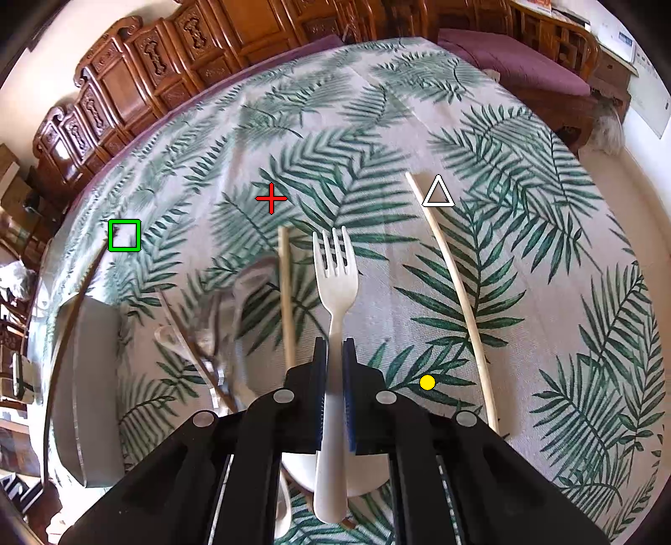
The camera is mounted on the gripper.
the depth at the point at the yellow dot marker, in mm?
127mm
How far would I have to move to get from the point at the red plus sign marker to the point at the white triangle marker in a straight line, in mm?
135mm
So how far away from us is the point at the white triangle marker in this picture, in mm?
171mm
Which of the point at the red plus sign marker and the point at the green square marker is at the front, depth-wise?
The point at the red plus sign marker
